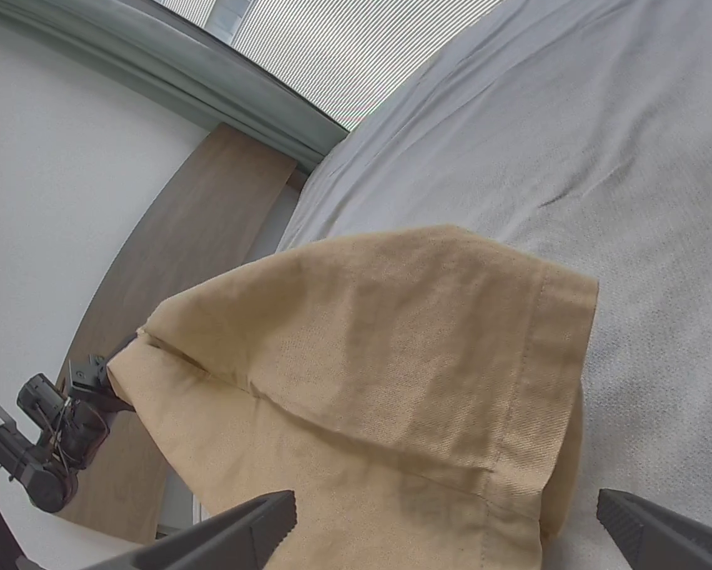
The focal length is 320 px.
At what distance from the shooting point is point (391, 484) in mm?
124

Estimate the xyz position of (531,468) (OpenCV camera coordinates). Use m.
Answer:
(0.055, 0.060, 0.084)

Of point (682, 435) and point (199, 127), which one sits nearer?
point (682, 435)

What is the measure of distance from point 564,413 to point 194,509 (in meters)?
1.019

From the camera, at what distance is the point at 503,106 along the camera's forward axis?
1.128 ft

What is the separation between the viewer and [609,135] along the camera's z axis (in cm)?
18.2

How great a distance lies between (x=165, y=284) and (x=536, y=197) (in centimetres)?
111.5

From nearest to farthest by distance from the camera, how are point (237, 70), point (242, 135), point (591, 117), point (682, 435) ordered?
1. point (682, 435)
2. point (591, 117)
3. point (237, 70)
4. point (242, 135)

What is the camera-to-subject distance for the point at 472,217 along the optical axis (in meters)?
0.284

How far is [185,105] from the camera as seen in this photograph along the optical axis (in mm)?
1320

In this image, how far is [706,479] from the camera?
0.196 ft

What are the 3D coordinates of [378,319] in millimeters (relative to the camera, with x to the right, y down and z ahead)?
(9, 14, 136)

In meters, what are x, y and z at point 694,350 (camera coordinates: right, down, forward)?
(0.142, 0.024, 0.087)

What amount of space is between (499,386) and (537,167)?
0.217 meters

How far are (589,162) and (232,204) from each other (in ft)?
4.182

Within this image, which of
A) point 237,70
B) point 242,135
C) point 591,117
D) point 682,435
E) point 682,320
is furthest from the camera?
point 242,135

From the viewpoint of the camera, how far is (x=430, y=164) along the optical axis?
430 millimetres

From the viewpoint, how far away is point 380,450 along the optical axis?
12.1 cm

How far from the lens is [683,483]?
6.7 cm

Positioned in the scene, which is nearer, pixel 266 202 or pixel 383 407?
pixel 383 407

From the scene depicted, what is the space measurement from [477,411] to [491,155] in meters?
0.291

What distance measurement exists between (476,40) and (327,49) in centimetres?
72.7

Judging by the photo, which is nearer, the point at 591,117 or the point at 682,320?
the point at 682,320
